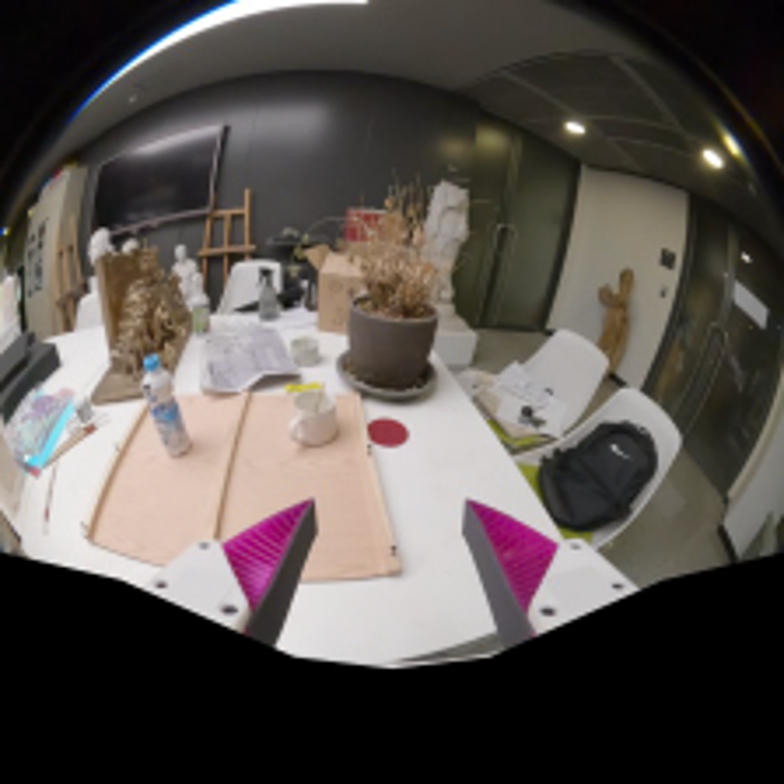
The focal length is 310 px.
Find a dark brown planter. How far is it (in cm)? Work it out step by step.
Position in the image: (393, 344)
Edge pixels: (349, 339), (428, 354)
Span in pixels = sqrt((428 - 349)**2 + (354 - 339)**2) = 80 px
Actual span ~ 19.4 cm
Distance = focal length * actual span / span in pixels = 310 * 19.4 / 80 = 75.2 cm
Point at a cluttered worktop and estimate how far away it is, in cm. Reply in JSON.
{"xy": [421, 491], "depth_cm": 52.9}
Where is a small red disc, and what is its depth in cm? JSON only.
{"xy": [386, 432], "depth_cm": 65.5}
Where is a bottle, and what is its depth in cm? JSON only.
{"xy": [166, 404], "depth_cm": 43.0}
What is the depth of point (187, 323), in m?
0.925
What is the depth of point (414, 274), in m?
0.740
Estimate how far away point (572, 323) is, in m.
3.565
